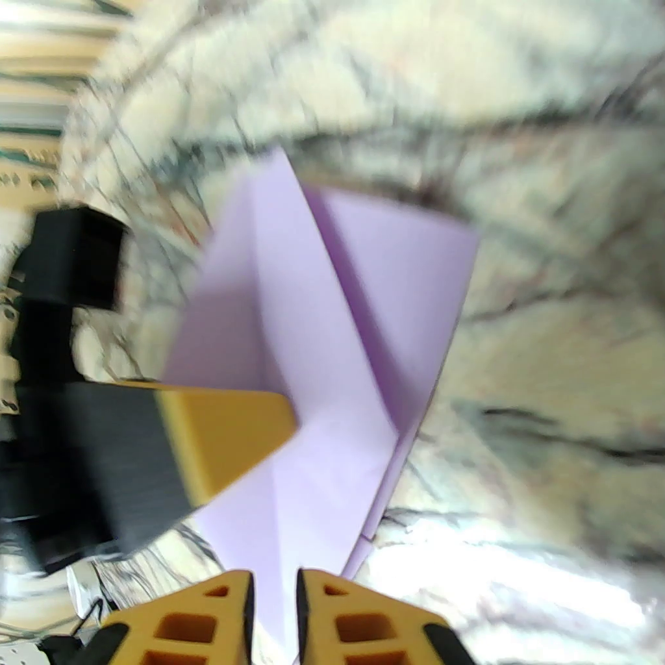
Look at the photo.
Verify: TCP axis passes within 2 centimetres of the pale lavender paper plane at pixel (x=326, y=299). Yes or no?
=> No.
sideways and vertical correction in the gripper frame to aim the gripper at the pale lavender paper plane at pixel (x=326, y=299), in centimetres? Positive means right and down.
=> [1.3, -2.9]
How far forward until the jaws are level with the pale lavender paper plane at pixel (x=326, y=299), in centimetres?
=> 7.9
